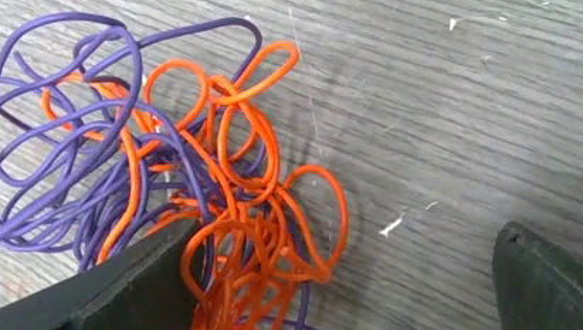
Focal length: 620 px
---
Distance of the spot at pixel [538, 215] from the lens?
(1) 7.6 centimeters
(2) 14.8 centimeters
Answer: (2) 14.8 centimeters
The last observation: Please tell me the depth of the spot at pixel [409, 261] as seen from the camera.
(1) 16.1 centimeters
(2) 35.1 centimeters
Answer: (1) 16.1 centimeters
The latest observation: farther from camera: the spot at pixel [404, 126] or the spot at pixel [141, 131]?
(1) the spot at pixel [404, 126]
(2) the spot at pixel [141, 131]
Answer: (2) the spot at pixel [141, 131]
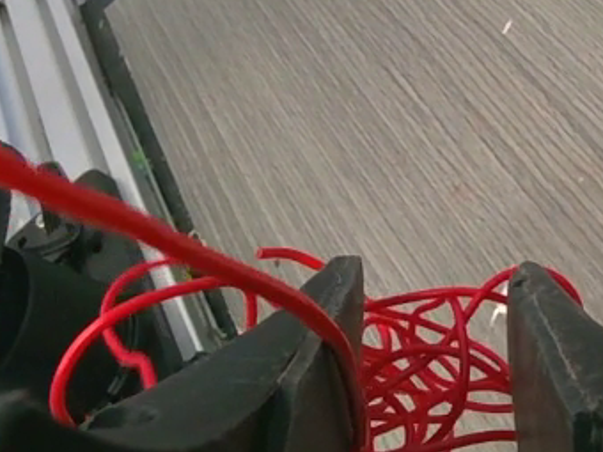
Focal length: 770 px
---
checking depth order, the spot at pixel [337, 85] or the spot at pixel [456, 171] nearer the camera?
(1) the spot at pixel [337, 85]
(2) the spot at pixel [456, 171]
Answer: (2) the spot at pixel [456, 171]
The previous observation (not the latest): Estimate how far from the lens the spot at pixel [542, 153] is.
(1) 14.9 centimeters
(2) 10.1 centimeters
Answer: (1) 14.9 centimeters
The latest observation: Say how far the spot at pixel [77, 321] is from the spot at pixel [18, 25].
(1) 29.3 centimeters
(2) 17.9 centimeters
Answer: (1) 29.3 centimeters
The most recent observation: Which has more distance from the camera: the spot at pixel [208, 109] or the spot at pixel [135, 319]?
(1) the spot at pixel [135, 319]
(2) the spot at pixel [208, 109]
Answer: (2) the spot at pixel [208, 109]
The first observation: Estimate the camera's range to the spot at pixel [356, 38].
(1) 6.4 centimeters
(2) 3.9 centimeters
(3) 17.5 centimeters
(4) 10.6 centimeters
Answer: (3) 17.5 centimeters
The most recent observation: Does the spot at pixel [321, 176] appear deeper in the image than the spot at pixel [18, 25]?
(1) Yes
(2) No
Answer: (2) No
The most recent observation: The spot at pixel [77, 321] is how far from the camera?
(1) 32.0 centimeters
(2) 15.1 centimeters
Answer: (1) 32.0 centimeters
